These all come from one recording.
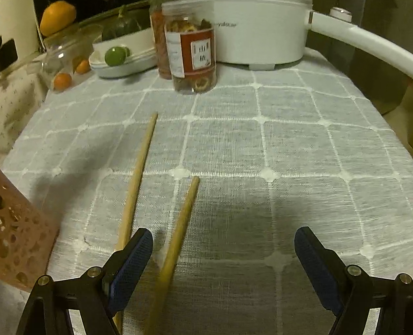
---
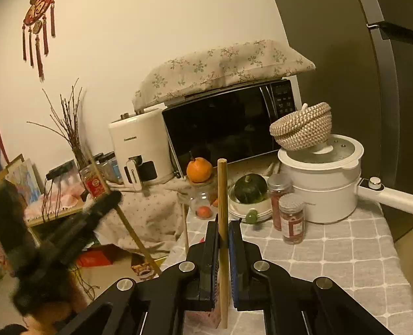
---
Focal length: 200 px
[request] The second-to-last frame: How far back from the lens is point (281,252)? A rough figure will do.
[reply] 4 inches.
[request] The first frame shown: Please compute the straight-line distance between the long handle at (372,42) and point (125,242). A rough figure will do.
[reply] 14 inches.
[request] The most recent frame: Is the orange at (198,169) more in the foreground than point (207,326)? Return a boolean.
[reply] False
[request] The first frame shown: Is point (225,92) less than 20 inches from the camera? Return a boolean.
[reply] True
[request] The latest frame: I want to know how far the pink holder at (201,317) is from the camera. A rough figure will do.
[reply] 11 inches.
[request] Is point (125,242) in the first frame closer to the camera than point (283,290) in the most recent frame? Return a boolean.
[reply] False
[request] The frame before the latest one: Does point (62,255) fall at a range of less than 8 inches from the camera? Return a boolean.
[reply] True
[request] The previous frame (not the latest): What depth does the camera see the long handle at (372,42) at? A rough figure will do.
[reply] 6 inches.
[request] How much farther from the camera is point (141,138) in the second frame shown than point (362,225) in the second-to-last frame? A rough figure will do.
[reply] 23 inches.
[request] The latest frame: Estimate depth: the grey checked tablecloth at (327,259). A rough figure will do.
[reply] 14 inches.
